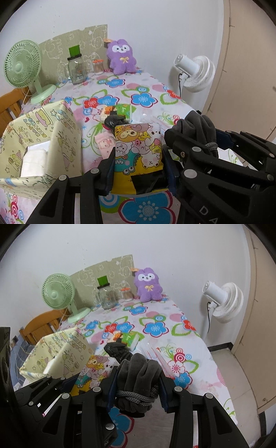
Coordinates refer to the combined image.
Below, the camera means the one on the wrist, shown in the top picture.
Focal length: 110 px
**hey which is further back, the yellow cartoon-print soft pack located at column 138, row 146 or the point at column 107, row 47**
point at column 107, row 47

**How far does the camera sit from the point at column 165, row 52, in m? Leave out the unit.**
0.700

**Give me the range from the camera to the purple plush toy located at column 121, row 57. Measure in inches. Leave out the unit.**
19.6

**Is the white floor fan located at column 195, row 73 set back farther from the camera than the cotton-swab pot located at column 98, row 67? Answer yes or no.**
yes

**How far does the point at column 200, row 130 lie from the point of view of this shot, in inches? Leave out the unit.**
3.6

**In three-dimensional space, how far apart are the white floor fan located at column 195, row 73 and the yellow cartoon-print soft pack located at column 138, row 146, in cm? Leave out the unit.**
71.8

